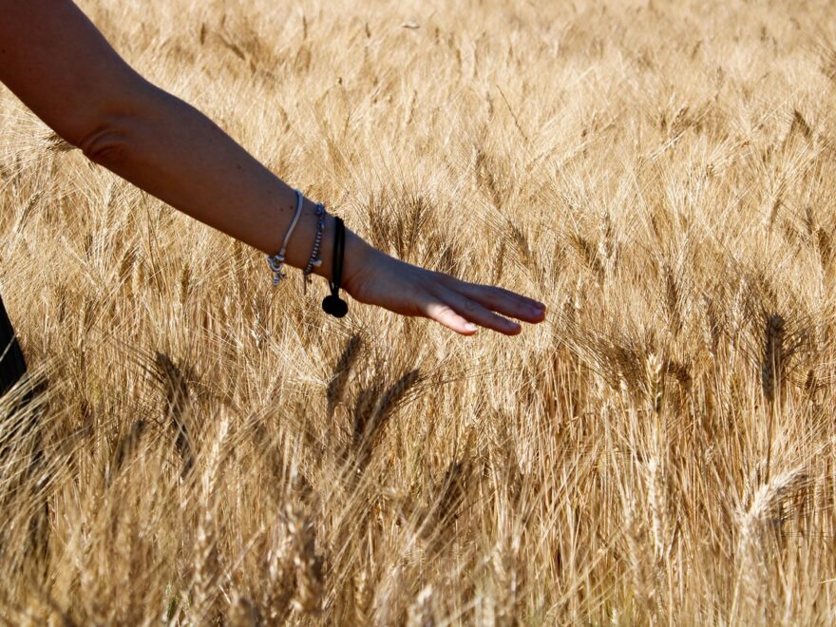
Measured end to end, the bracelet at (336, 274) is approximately 8.2 cm.
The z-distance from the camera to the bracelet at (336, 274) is 109.2 cm.
